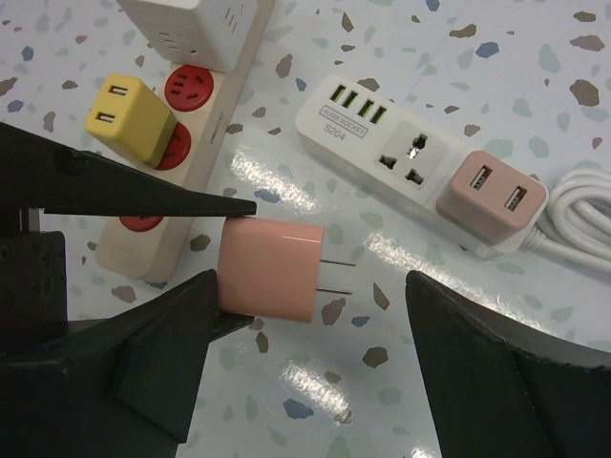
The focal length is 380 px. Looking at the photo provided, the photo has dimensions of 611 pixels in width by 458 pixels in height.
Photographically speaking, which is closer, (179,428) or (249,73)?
(179,428)

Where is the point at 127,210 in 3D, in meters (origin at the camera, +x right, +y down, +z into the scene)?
(-0.058, -0.008, 0.116)

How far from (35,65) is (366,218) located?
323 mm

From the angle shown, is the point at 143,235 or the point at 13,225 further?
the point at 143,235

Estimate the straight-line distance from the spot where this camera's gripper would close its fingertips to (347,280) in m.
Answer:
0.105

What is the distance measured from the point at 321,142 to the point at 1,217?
16.9 cm

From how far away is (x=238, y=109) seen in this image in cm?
28.9

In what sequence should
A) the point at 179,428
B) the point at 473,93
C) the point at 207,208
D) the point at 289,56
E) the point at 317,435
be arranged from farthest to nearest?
the point at 289,56
the point at 473,93
the point at 317,435
the point at 207,208
the point at 179,428

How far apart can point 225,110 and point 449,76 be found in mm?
163

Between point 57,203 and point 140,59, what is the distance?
266mm

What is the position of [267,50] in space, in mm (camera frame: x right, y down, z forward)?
(-36, -146, 295)

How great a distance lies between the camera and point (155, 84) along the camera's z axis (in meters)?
0.305

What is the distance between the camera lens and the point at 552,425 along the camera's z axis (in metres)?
0.060

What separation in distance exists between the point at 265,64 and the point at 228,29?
0.189 ft

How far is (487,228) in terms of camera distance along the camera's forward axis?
18.8cm

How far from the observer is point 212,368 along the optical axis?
254 mm

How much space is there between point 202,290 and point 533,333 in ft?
0.329

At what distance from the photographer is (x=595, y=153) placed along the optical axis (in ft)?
0.791

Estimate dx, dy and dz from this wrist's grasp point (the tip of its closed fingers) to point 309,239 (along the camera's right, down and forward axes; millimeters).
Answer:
(0, -16, 1)

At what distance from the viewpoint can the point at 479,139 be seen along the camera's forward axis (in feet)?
0.835

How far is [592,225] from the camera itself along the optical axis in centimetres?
21.2

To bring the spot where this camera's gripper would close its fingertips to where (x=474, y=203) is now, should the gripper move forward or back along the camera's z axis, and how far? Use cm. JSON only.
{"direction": "forward", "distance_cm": 2.5}

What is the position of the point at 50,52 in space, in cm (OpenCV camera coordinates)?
(-23.4, -16.3, 33.0)

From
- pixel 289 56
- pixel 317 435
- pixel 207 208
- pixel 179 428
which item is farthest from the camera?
pixel 289 56

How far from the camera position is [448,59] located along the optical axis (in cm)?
26.9

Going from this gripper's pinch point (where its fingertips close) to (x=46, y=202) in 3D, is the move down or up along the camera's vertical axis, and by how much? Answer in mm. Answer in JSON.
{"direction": "up", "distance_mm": 26}

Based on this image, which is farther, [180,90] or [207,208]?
[180,90]
